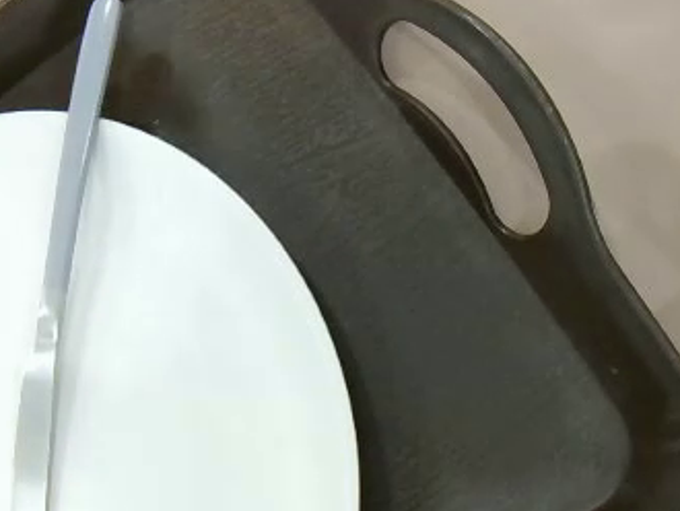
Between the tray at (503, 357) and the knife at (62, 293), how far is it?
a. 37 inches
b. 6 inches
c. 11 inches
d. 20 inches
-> b. 6 inches
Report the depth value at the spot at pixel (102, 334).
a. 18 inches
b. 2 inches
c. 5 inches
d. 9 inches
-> d. 9 inches
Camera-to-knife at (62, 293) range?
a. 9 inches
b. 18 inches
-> a. 9 inches
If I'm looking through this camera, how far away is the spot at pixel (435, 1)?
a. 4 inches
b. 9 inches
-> b. 9 inches
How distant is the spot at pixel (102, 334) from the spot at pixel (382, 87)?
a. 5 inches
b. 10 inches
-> a. 5 inches
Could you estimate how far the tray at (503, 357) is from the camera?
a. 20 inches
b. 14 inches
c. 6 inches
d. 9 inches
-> d. 9 inches
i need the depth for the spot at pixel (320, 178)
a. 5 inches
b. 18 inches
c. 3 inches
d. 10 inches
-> d. 10 inches
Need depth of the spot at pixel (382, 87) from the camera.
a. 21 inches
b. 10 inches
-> b. 10 inches
